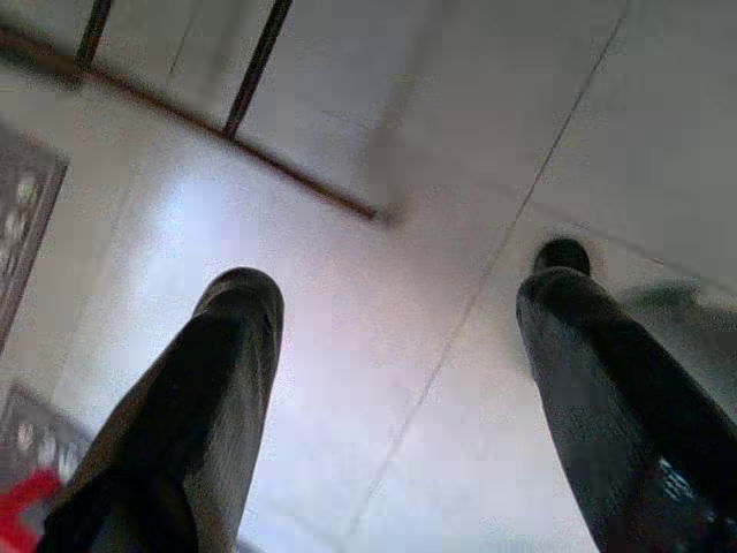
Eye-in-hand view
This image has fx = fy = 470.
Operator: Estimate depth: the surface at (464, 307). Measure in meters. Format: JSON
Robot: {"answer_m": 0.617}
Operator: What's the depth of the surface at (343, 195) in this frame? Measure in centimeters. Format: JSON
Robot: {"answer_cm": 61.9}
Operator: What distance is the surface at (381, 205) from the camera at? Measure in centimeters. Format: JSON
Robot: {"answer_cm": 63.0}
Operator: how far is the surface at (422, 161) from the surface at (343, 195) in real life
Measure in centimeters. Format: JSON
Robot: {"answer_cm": 11.1}
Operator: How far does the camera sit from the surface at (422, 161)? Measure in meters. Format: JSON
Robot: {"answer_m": 0.615}
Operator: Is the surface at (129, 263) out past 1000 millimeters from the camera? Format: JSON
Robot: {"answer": false}
